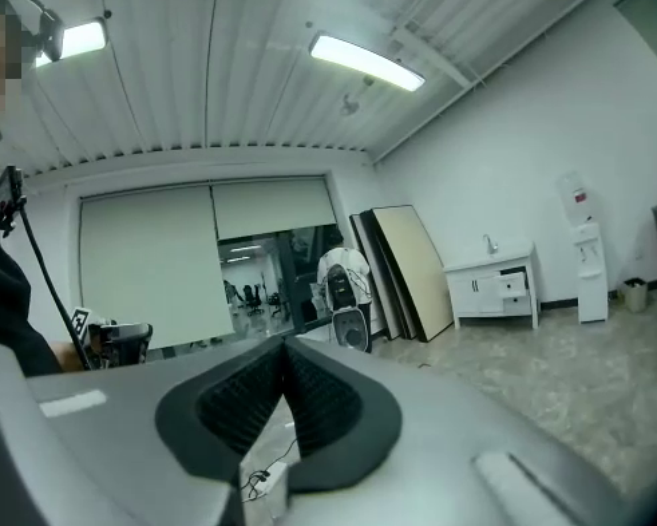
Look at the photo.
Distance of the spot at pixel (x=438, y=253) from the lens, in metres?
3.06
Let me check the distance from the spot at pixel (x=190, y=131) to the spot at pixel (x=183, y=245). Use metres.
1.36
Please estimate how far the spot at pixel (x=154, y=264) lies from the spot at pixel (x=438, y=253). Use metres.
3.92
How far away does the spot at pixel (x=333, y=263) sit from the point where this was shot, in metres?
2.20
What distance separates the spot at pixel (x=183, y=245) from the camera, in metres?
2.04
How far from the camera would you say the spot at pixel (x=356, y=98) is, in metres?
1.99
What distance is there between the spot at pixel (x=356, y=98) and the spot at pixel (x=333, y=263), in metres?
1.97
